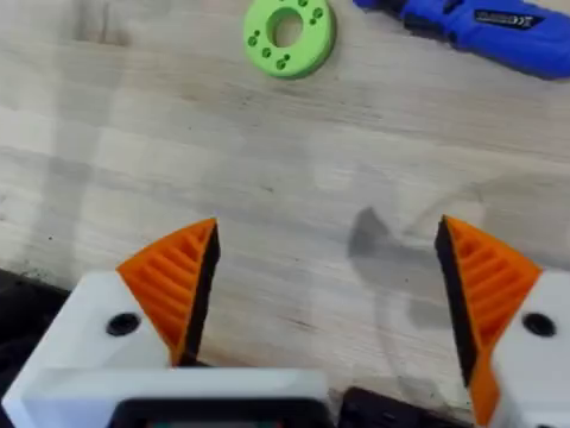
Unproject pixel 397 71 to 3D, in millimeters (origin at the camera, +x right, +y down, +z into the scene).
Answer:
(105, -133, 396)

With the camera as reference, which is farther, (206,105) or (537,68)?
(206,105)

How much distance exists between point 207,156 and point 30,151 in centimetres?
24.1

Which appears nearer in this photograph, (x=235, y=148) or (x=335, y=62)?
(x=335, y=62)

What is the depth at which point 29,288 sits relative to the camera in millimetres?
536

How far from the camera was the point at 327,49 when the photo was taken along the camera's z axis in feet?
1.342

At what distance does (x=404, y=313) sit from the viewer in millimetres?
403

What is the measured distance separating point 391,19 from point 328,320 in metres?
0.295

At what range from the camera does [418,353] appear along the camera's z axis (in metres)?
0.401

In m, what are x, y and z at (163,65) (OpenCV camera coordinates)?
(-0.132, -0.162, 0.484)

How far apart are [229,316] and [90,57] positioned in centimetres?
33.7

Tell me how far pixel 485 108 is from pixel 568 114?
67 millimetres

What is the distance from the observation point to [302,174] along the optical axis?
433 millimetres

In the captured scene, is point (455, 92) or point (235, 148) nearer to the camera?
point (455, 92)

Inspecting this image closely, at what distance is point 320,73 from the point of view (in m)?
0.422

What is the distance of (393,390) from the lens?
0.411 meters

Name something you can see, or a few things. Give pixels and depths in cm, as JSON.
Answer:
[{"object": "blue screwdriver", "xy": [493, 27], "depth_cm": 32.8}, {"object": "light green round disc", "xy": [289, 33], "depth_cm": 42.9}]

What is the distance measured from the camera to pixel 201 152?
472 millimetres
